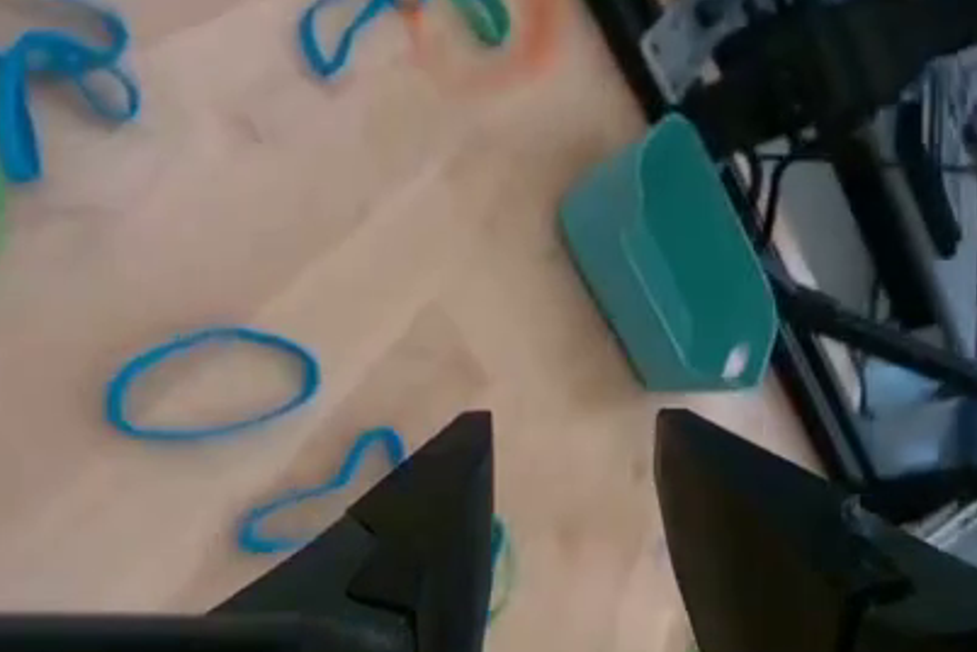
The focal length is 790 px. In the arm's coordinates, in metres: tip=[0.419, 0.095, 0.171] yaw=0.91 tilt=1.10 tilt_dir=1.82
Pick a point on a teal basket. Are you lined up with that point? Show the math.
Teal basket: at (662, 249)
Spot straight below the gripper: (39, 560)
Gap right in the picture ~ 0.323 m
Gap up in the picture ~ 0.226 m
Picture right, in the arm's axes = (cos(yaw), sin(yaw)) = (cos(0.91), sin(0.91)) = (0.614, 0.790)
Picture up, in the arm's axes = (-sin(yaw), cos(yaw)) = (-0.790, 0.614)
Move = gap right * picture right + gap up * picture up = 0.323 * (0.614, 0.790) + 0.226 * (-0.790, 0.614) = (0.020, 0.394) m
New position = tip + move = (0.419, 0.095) + (0.020, 0.394) = (0.439, 0.489) m
Length of the move = sqrt(0.020**2 + 0.394**2) = 0.395 m
Lined up (within 0.02 m)? 0.395 >= 0.02, so no
